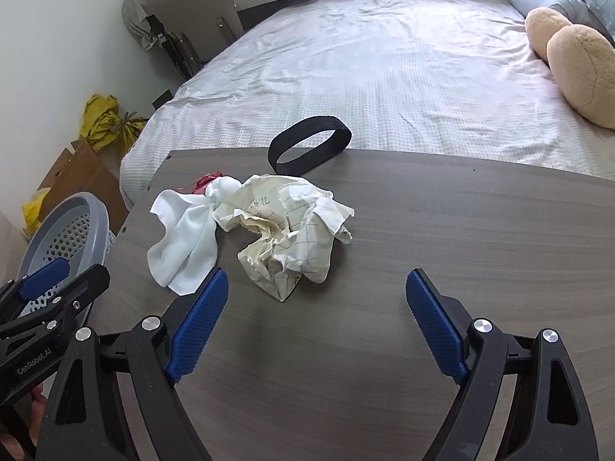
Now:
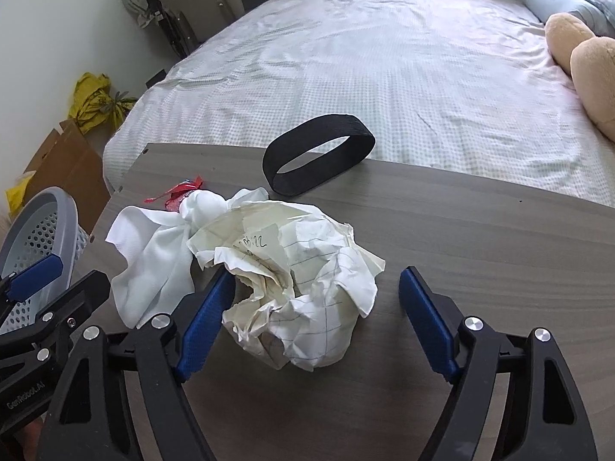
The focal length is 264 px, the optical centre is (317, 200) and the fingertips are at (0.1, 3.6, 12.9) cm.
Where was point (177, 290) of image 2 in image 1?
[204, 251]
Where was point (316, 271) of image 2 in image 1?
[303, 213]
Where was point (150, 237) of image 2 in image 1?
[182, 214]
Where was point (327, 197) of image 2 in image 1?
[318, 176]
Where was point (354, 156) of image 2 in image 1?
[337, 147]
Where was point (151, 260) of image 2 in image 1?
[183, 230]
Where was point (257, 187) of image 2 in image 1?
[265, 173]
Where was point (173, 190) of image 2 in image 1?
[198, 181]
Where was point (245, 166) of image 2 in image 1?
[254, 161]
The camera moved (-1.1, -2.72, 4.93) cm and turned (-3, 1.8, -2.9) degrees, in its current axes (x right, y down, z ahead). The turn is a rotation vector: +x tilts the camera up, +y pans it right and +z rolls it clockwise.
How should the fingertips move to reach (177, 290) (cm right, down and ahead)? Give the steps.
Same point in image 1: (204, 251)
Lens distortion: too large to triangulate
Estimated depth ≈ 12.8 cm
Right of the camera ≈ -7.9 cm
Down from the camera ≈ 5.1 cm
From the fingertips = (right, down, depth) - fingertips = (-7.9, 5.1, 12.8) - (0.1, 3.6, 12.9) = (-8.0, 1.5, -0.1) cm
Would the fingertips close on that exact spot? no
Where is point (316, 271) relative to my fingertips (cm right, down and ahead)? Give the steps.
Same point in image 1: (303, 213)
Lens distortion: small
With the camera's turn undone = (303, 213) rotated by (3, -1.8, 2.9) degrees = (294, 198)
Parallax in y = 198 - 271 = -73 px
Pixels from centre = 198 - 200 = -2 px
Depth = (focal length × move down - pixels from centre × move ahead) / parallax = (264 × (-2.72) - (-2) × 4.93) / (-73) = (-718.08 - (-9.86)) / (-73) = -708.22 / (-73) = 9.7 cm
Right of the camera = (x - centre x) × depth / focal length = (316 - 317) × 9.7 / 264 = 0.0 cm
Down from the camera = (y - centre y) × depth / focal length = (271 - 200) × 9.7 / 264 = 2.6 cm
From the fingertips = (right, down, depth) - fingertips = (0.0, 2.6, 9.7) - (0.1, 3.6, 12.9) = (-0.1, -1.0, -3.2) cm
Would the fingertips close on that exact spot? maybe
